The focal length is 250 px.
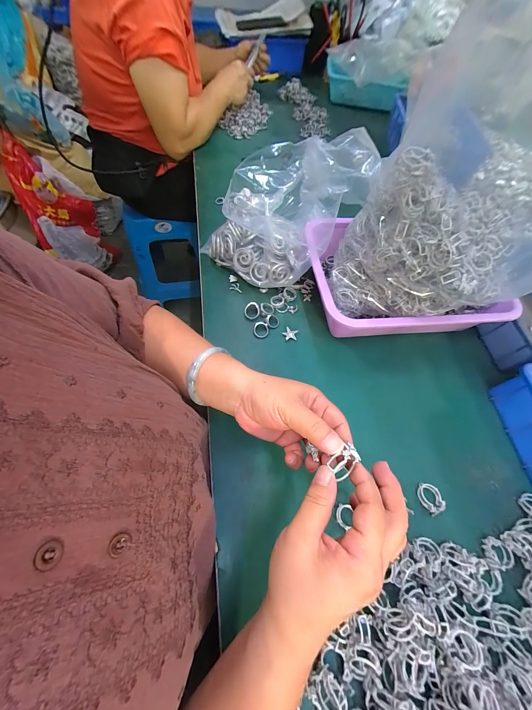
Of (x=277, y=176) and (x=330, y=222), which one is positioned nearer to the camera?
(x=277, y=176)

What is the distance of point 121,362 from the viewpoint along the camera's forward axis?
21.1 cm

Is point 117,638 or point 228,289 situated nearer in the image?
point 117,638

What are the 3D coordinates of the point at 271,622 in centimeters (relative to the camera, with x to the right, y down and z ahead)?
(0.4, 17.2, 16.4)

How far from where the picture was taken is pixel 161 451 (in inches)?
7.76

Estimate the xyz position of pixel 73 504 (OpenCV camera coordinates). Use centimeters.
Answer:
(-11.2, 8.7, 14.8)

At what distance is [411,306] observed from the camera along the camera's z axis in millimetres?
337

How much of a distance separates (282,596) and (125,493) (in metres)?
0.122

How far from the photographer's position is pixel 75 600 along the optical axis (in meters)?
0.135

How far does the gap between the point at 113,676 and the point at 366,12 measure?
1538mm

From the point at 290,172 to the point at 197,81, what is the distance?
567mm

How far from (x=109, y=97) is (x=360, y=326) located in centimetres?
80.1

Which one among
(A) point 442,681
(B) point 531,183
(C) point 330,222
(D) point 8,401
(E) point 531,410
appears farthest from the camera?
(B) point 531,183

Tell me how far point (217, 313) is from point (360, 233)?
0.242m

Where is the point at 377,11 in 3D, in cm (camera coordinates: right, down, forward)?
(37.6, -116.1, 85.9)

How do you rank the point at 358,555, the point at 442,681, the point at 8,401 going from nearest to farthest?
the point at 8,401
the point at 358,555
the point at 442,681

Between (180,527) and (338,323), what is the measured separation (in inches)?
11.14

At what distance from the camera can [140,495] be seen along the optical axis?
17.6 centimetres

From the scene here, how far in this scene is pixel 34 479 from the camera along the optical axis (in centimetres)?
13.9

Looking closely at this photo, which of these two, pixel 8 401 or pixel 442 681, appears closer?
pixel 8 401

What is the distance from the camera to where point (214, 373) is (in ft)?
0.857

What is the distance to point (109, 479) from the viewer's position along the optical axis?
0.164 meters

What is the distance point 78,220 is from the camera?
1.223 m
